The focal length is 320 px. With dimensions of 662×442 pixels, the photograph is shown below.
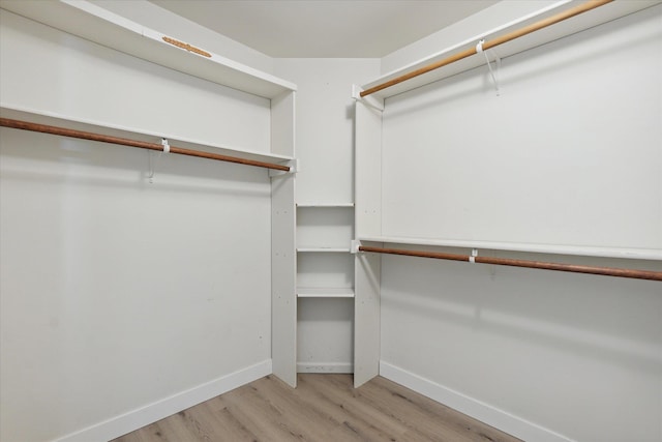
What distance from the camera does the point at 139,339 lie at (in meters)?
1.84

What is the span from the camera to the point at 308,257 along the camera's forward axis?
2527mm

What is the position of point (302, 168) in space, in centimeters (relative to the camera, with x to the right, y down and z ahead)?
(-22, -41, 249)

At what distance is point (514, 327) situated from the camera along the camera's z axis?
5.85 feet

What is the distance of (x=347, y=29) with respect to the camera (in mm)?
2145

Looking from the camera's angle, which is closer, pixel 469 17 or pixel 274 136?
pixel 469 17

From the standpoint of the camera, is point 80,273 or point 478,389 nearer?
point 80,273

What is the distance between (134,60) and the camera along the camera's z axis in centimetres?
182

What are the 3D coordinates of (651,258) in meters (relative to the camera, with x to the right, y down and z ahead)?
(1.21, 0.14, 1.21)

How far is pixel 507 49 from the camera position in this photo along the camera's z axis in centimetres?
171

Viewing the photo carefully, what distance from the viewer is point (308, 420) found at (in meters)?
1.92

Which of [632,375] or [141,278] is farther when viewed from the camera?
[141,278]

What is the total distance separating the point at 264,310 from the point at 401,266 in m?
1.10

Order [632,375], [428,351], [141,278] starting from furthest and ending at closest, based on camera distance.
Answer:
[428,351] → [141,278] → [632,375]

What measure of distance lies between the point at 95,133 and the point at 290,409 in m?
1.94

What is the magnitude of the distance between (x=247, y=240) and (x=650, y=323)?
225 centimetres

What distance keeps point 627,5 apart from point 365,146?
4.74 feet

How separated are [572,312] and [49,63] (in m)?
2.86

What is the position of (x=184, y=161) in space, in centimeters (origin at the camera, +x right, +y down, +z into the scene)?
(-93, -37, 202)

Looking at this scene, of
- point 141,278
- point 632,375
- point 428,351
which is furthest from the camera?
point 428,351

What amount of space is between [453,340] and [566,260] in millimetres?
831

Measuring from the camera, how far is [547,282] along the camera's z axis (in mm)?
1665

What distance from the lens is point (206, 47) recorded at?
2164 millimetres
